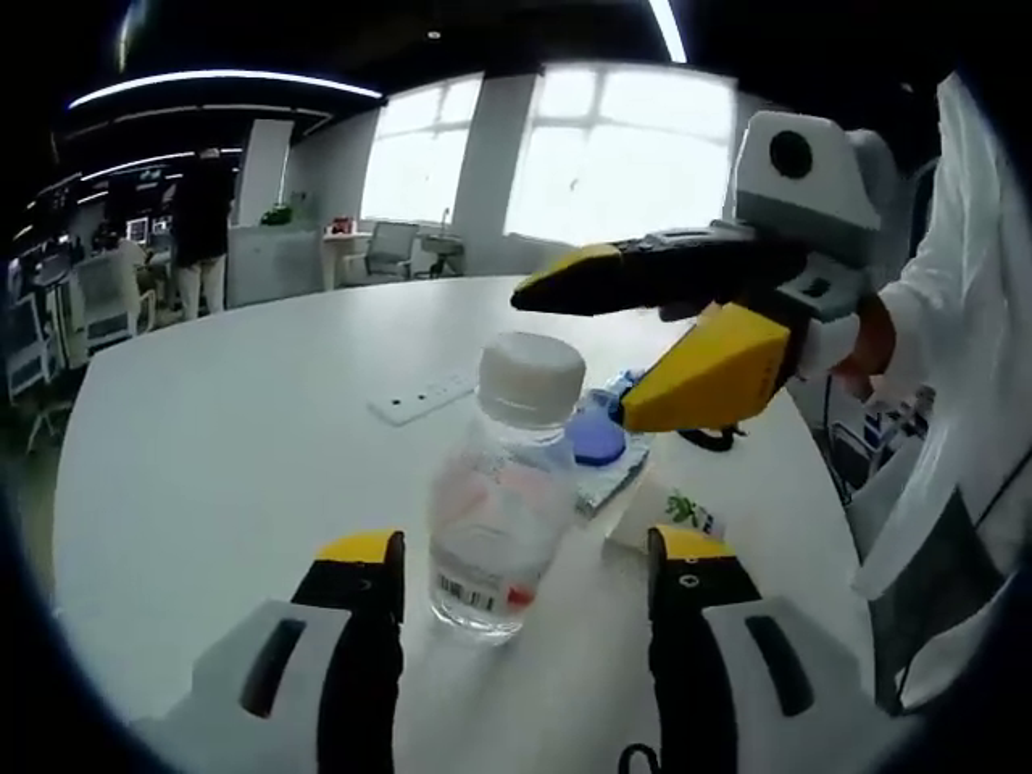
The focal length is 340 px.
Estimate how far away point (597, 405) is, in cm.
44.8
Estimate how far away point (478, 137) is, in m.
2.617
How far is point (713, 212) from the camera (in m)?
1.947
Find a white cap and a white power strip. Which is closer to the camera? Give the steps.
White cap: at (532, 374), depth ~ 9.3 cm
White power strip: at (403, 403), depth ~ 38.1 cm
Depths: 9.3 < 38.1
Closer: white cap
